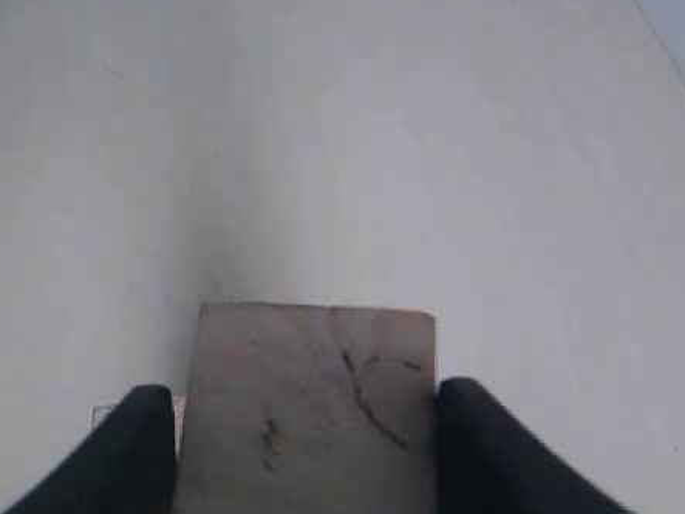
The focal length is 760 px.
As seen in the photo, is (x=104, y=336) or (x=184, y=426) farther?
(x=104, y=336)

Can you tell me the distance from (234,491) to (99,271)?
38.1 centimetres

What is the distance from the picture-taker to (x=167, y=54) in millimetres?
585

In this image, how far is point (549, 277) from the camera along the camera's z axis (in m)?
0.494

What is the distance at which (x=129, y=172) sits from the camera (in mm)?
518

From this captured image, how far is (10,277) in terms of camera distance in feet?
1.532

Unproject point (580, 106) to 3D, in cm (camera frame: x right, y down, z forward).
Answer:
(17.7, -11.3, 58.0)

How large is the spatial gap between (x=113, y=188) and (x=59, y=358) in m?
0.128

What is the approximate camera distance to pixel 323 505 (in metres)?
0.118

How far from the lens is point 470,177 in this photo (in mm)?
535

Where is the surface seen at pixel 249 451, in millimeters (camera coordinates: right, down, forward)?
(-15, 31, 121)

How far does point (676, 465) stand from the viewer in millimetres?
434

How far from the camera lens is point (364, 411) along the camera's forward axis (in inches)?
4.82

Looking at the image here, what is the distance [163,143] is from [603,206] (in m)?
0.307

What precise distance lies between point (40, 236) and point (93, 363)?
0.333ft

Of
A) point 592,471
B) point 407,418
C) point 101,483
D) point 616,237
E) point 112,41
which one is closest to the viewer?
point 101,483

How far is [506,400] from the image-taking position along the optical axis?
17.53 inches

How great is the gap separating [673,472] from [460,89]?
300 millimetres

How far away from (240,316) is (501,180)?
430 millimetres

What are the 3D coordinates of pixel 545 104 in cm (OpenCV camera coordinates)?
(15.1, -11.4, 57.9)

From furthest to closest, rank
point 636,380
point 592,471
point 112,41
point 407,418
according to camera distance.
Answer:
point 112,41 > point 636,380 > point 592,471 > point 407,418

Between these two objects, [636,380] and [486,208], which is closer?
[636,380]

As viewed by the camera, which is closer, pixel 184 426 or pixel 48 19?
pixel 184 426
